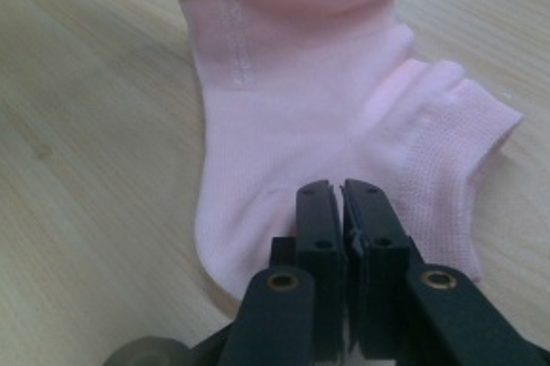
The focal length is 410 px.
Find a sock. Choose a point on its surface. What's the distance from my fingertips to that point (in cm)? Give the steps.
Where the fingertips would meet: pixel (333, 215), depth ≈ 11.2 cm
Sock: pixel (327, 109), depth ≈ 12.8 cm
Ahead = object depth - fingertip depth = 12.8 - 11.2 = 1.6 cm
Right of the fingertips ≈ -0.1 cm
Down from the fingertips ≈ -3.2 cm
Distance = √(ahead² + right² + down²) = √(1.6² + (-0.1)² + (-3.2)²) = 3.6 cm
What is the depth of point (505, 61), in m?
0.160
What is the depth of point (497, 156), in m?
0.134
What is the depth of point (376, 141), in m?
0.112
